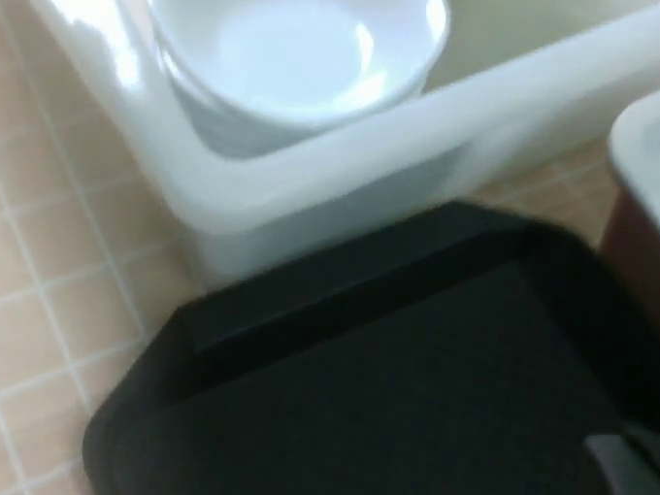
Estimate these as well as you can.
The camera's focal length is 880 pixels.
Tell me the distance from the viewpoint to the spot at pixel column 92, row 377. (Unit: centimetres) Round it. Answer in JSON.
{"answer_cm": 44}
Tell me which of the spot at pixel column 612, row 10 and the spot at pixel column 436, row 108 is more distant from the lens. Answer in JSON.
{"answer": "spot at pixel column 612, row 10"}
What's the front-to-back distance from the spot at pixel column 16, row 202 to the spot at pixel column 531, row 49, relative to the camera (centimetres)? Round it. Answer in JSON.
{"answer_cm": 11}
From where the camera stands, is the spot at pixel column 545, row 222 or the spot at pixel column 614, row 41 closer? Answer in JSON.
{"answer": "spot at pixel column 614, row 41"}
